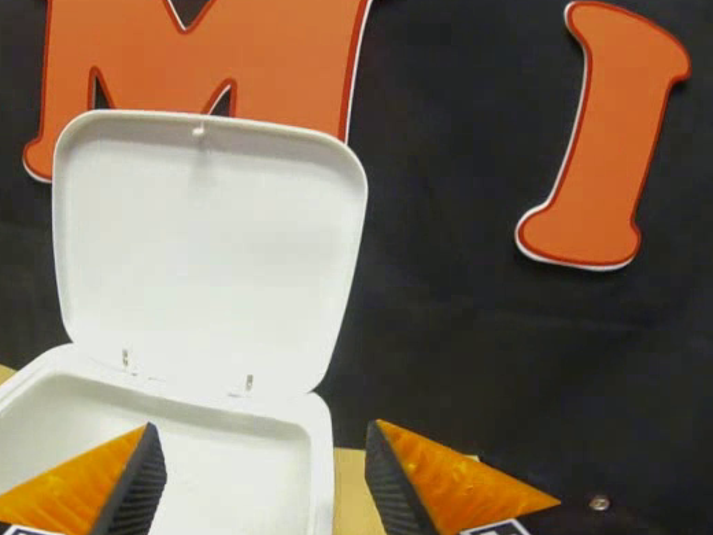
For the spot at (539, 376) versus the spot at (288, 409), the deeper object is the spot at (539, 376).
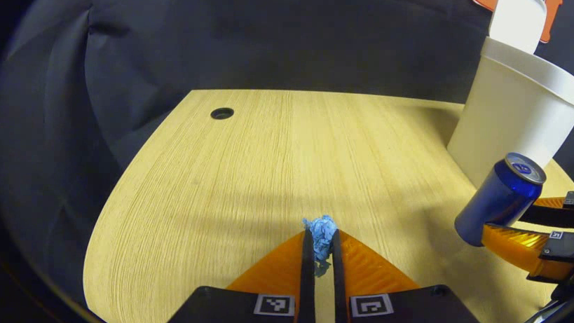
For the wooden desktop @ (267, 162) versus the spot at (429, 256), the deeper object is the wooden desktop @ (267, 162).
